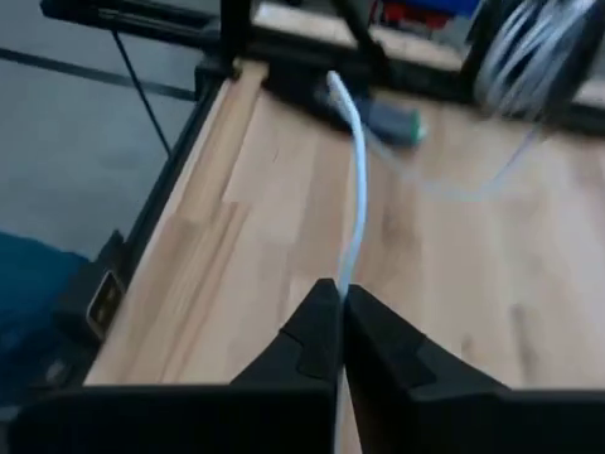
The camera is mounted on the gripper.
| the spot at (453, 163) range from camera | 0.53 metres |
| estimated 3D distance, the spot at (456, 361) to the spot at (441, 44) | 0.75 metres |
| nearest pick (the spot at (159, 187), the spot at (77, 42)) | The spot at (159, 187) |
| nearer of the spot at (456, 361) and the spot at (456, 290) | The spot at (456, 361) |
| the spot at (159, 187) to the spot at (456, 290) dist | 0.32 metres |
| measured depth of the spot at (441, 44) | 0.70 metres |
